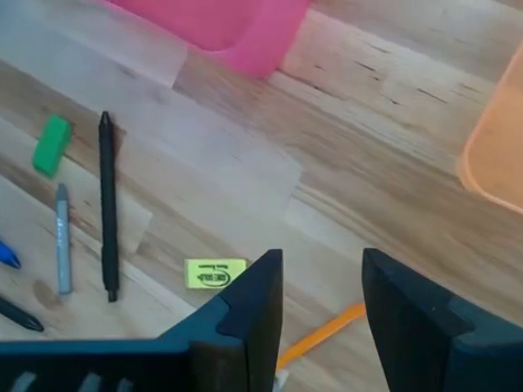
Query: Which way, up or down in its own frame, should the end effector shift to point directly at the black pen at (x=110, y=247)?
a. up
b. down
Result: b.
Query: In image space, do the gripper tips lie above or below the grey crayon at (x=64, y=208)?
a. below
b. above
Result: a.
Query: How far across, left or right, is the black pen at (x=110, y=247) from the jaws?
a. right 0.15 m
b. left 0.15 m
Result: b.
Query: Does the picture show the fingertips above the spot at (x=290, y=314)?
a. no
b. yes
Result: b.
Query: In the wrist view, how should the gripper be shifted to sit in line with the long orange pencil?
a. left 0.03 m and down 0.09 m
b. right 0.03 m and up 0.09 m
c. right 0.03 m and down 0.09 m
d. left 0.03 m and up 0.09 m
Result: c.
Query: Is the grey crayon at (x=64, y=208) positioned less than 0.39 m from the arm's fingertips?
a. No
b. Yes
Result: b.
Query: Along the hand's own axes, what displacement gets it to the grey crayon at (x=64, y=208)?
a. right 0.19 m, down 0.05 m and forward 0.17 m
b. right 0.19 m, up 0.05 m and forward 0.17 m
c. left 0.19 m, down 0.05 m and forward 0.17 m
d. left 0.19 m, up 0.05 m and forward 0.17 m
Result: c.
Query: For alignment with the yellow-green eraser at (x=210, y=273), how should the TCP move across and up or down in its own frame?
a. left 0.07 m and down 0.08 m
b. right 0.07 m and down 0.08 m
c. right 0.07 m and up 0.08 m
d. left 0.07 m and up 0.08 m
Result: a.
